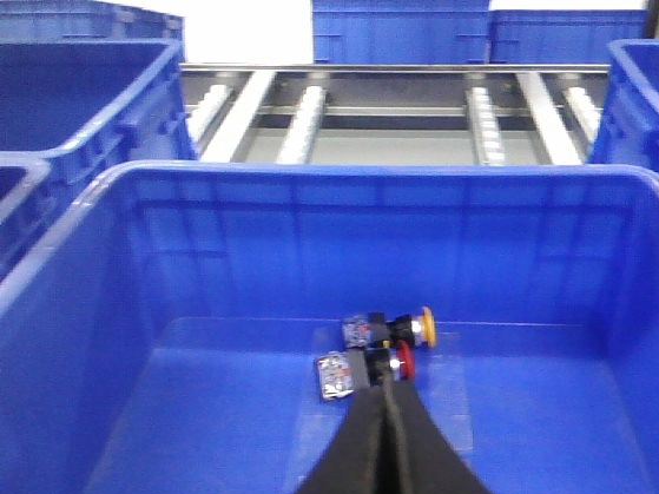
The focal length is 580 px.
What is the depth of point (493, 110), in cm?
108.2
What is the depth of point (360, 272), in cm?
51.0
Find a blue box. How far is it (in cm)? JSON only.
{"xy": [360, 32], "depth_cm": 137.7}
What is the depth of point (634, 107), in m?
0.596
